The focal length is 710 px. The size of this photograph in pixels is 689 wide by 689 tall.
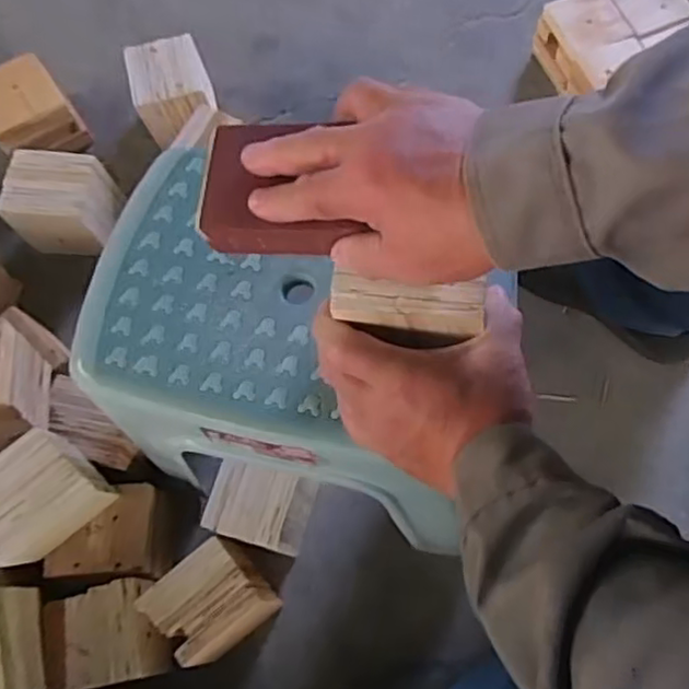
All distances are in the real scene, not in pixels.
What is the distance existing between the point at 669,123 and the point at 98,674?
2.188 ft

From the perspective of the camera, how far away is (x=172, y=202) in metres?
0.580

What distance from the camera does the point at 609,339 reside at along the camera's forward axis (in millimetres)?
795

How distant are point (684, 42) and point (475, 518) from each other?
25.2 centimetres

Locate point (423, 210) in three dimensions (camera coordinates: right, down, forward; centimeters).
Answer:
(4.0, -6.5, 34.6)

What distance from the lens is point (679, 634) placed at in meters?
0.248

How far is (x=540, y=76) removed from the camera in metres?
0.951

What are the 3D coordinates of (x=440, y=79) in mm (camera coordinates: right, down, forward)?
(141, -376, 1014)

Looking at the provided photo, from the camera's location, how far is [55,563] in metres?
0.728

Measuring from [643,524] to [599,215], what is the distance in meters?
0.144

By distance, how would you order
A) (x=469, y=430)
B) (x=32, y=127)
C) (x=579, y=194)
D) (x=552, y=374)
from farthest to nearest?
(x=32, y=127), (x=552, y=374), (x=469, y=430), (x=579, y=194)

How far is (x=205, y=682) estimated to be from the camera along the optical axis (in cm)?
73.3

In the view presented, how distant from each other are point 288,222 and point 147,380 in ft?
0.602

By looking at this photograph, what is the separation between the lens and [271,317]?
53.7cm

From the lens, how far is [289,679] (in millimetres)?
714

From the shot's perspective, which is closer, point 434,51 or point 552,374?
point 552,374

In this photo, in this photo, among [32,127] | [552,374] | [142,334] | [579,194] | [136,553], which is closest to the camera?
[579,194]

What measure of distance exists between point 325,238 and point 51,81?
71.7 centimetres

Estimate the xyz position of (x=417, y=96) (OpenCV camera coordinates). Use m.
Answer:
(0.041, -0.131, 0.381)

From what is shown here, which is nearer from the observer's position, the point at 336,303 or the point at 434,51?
the point at 336,303

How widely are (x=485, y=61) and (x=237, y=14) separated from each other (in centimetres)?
35.1

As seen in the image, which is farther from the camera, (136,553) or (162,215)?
(136,553)

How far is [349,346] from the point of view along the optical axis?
0.429 m
